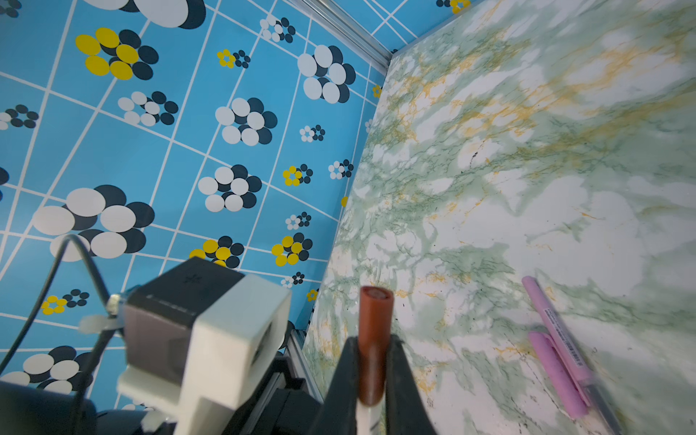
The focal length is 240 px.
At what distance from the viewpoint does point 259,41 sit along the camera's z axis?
521 millimetres

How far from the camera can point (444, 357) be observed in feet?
0.939

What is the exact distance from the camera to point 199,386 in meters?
0.079

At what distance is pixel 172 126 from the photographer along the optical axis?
0.466 meters

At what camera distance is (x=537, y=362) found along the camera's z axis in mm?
215

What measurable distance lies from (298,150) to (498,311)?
0.519 metres

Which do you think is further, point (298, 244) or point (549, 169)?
point (298, 244)

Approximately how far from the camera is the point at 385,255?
0.422m

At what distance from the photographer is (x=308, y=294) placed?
0.666m

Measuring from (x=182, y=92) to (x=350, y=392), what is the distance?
23.46 inches

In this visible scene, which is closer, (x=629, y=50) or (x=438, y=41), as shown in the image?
(x=629, y=50)

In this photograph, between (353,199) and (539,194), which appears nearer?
(539,194)

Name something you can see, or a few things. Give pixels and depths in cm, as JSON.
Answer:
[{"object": "brown cap", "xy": [372, 339], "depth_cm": 8.1}, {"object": "pink pen", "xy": [558, 324], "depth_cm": 20.4}]

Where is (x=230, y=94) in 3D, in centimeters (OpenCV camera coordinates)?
(-28.9, -23.2, 50.9)

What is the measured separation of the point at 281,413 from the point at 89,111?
1.872 ft

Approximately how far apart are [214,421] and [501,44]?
459 mm

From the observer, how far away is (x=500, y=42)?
1.133 ft

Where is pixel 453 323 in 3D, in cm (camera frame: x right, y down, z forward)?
(10.1, 12.4, 28.8)
